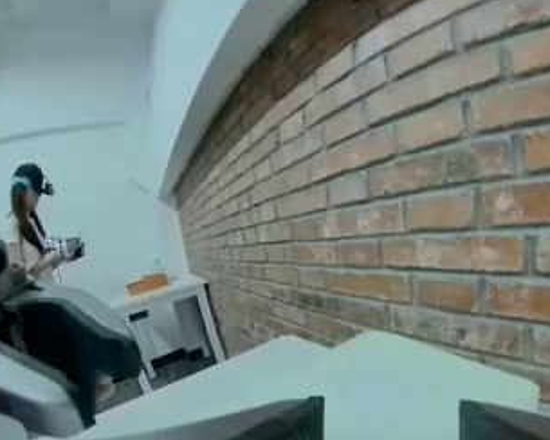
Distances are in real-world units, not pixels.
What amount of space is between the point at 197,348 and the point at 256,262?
1.72 m

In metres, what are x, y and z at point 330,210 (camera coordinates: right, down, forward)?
(0.111, -0.022, 0.559)

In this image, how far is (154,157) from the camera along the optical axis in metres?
2.42

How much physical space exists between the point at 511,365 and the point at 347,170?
0.43 meters

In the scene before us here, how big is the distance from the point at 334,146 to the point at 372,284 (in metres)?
0.28

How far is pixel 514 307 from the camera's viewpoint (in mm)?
229

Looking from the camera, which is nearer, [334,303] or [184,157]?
[334,303]

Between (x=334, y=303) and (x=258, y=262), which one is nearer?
(x=334, y=303)

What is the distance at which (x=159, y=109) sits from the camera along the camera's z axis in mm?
1856

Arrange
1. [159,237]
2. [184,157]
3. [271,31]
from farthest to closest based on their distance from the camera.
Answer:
1. [159,237]
2. [184,157]
3. [271,31]

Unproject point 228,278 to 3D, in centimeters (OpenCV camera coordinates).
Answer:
(-23.1, 27.3, 135.1)

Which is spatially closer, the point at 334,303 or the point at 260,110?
the point at 334,303

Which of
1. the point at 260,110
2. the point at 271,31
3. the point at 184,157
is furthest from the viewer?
the point at 184,157

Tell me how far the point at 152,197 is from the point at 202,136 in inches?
54.40

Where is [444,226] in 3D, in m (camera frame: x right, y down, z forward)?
(0.225, 0.002, 0.321)

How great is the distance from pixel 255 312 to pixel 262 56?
892mm

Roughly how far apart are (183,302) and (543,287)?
93.68 inches

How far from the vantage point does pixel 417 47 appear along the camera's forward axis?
0.34 m

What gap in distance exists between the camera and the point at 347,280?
0.53 meters

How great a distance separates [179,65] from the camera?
1.18 m

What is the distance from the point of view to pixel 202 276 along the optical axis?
1967 mm

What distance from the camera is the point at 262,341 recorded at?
1100 millimetres

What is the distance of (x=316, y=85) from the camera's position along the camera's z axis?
56.5 cm
